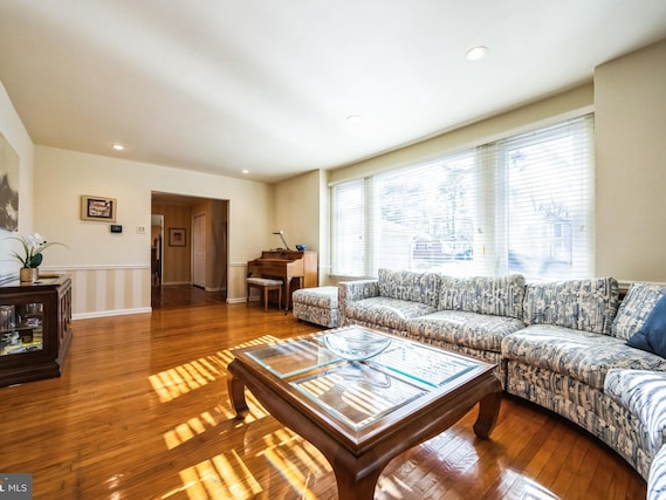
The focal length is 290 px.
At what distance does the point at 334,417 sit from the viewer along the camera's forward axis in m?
1.01

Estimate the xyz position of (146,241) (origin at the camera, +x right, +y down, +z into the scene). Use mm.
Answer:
(-3038, -130, 4629)

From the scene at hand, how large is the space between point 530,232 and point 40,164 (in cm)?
603

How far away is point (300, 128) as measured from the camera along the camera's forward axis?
332cm

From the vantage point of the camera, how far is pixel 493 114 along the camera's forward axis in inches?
119

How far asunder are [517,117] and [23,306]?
4662mm

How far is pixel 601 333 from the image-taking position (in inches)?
80.2

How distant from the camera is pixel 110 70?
2.22 metres

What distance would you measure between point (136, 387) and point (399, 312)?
87.7 inches

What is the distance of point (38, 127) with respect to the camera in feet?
10.6

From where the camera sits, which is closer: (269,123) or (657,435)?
(657,435)

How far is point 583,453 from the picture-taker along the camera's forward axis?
1.49 metres

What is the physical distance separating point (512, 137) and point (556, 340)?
2061mm

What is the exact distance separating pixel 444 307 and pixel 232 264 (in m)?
4.07

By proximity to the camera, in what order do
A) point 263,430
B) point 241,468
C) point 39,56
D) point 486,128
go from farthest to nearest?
point 486,128 → point 39,56 → point 263,430 → point 241,468

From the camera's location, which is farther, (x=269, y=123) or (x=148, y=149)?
(x=148, y=149)

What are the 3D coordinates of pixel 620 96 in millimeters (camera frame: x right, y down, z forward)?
(2127, -1135, 2211)

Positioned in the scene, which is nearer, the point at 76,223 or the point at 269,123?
the point at 269,123

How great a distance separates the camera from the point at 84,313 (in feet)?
13.5

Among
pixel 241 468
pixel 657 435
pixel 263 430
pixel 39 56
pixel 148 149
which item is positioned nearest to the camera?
pixel 657 435

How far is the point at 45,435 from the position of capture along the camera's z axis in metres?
1.51

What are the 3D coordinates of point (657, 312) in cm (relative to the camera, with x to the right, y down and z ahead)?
(179, 34, 166)

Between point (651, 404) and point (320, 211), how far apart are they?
429 centimetres
